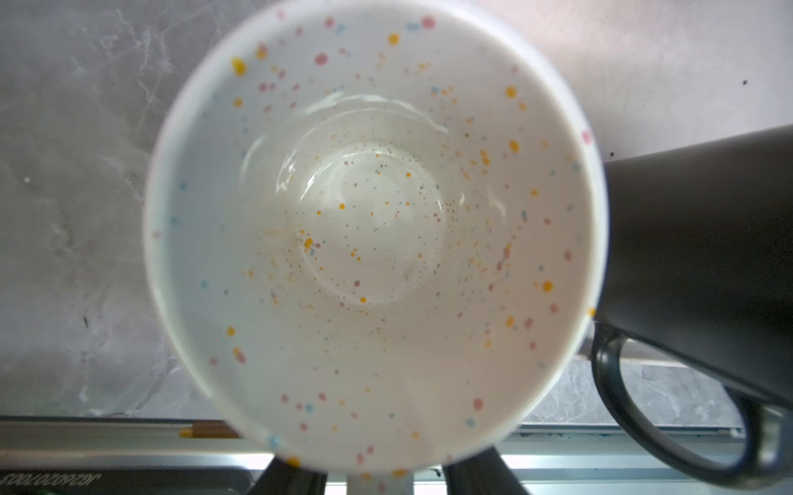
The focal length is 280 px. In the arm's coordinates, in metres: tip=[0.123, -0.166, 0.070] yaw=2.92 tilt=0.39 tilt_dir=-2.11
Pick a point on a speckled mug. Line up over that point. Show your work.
Speckled mug: pixel (376, 229)
Where the gripper would land: (369, 328)
Gap right in the picture ≈ 0.002 m
Gap up in the picture ≈ 0.053 m
Picture right, in the arm's axes = (cos(yaw), sin(yaw)) = (cos(2.92), sin(2.92)) = (-0.976, 0.220)
Picture up, in the arm's axes = (-sin(yaw), cos(yaw)) = (-0.220, -0.976)
Move = gap right × picture right + gap up × picture up = 0.002 × (-0.976, 0.220) + 0.053 × (-0.220, -0.976) = (-0.014, -0.051) m
Goal = tip + move = (0.123, -0.166) + (-0.014, -0.051) = (0.109, -0.217) m
Distance to move = √((-0.014)² + (-0.051)²) = 0.053 m
Lined up before moving (within 0.02 m)? 0.053 ≥ 0.02, so no
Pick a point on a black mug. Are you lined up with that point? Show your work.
Black mug: pixel (698, 296)
Where the gripper would land: (369, 328)
Gap right in the picture ≈ 0.089 m
Gap up in the picture ≈ 0.037 m
Picture right, in the arm's axes = (cos(yaw), sin(yaw)) = (cos(2.92), sin(2.92)) = (-0.976, 0.220)
Picture up, in the arm's axes = (-sin(yaw), cos(yaw)) = (-0.220, -0.976)
Move = gap right × picture right + gap up × picture up = 0.089 × (-0.976, 0.220) + 0.037 × (-0.220, -0.976) = (-0.095, -0.017) m
Goal = tip + move = (0.123, -0.166) + (-0.095, -0.017) = (0.028, -0.183) m
Distance to move = √((-0.095)² + (-0.017)²) = 0.097 m
Lined up (within 0.02 m)? 0.097 ≥ 0.02, so no
